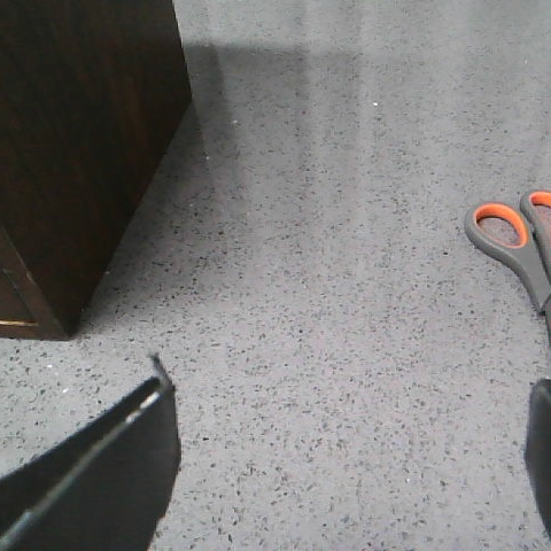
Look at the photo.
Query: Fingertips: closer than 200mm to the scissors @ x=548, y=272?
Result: No
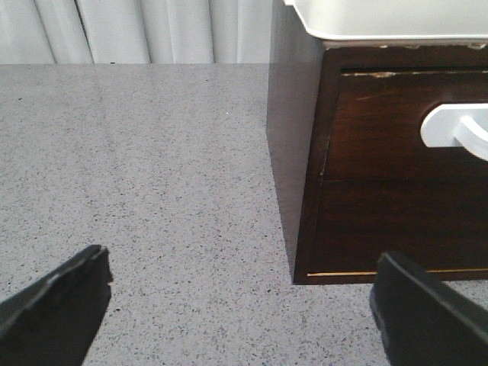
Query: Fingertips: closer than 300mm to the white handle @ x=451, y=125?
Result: Yes
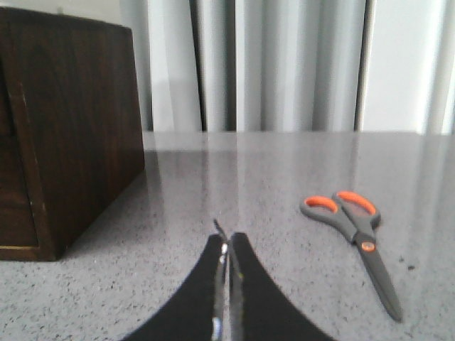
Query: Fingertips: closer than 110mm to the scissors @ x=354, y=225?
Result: No
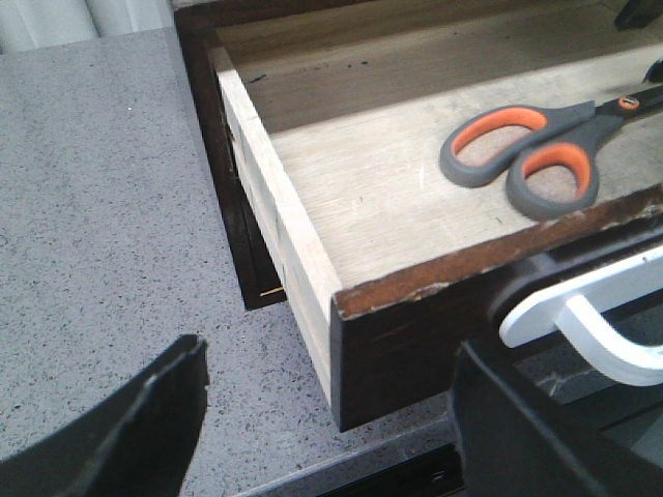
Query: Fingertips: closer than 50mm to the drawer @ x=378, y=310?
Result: Yes
